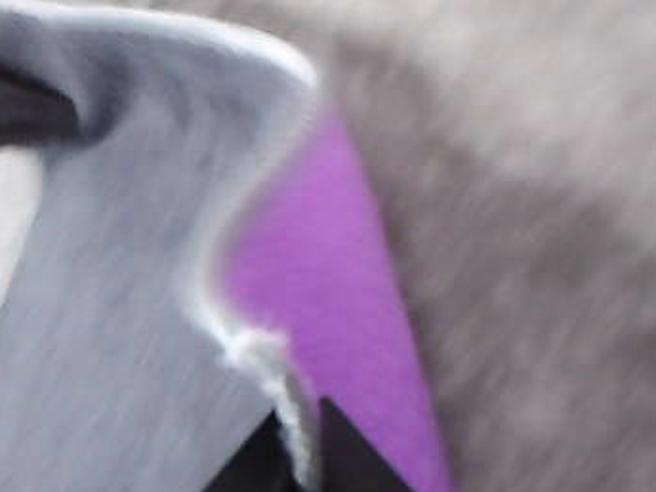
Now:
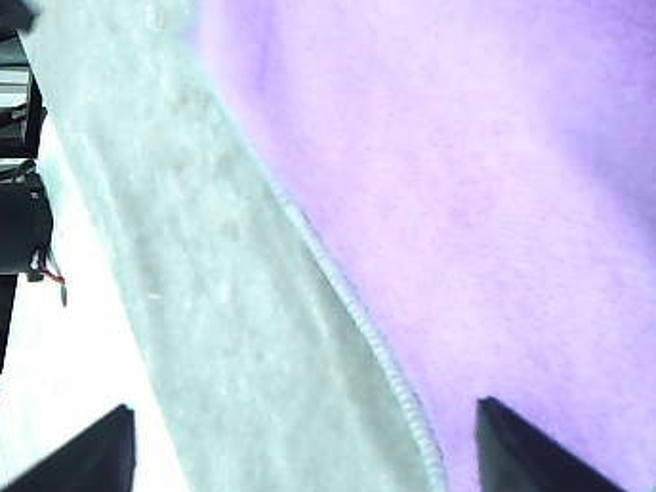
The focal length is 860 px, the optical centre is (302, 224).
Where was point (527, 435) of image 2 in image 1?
on the gripper
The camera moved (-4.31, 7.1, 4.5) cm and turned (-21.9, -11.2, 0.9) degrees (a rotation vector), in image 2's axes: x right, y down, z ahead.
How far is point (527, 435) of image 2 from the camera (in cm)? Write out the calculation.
In image 1: it moves with the camera, so can't triangulate
Estimated depth ≈ 11.3 cm
